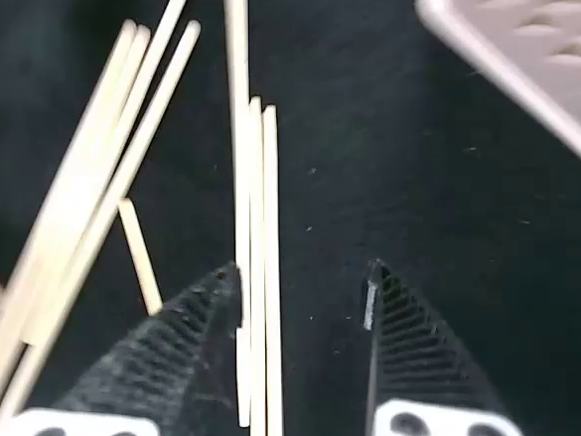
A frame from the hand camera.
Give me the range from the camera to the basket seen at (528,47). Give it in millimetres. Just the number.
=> 173
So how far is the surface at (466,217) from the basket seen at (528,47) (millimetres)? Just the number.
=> 67
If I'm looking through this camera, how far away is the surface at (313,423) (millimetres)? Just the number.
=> 178
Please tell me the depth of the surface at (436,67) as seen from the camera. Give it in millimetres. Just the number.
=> 191
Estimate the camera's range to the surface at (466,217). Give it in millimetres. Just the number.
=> 187
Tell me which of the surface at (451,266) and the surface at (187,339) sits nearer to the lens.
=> surface at (187,339)
